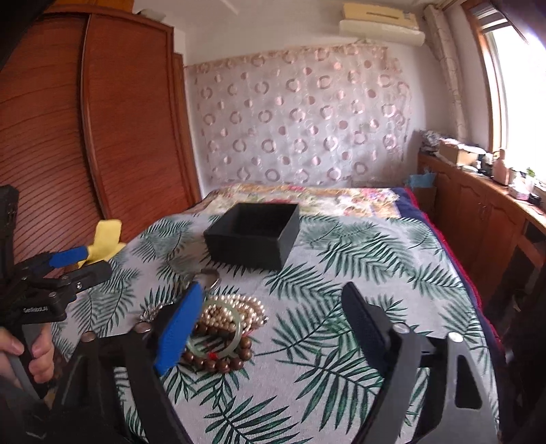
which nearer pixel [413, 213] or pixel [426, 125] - Pixel [413, 213]
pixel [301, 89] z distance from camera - 173.2 cm
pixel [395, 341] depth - 6.0 cm
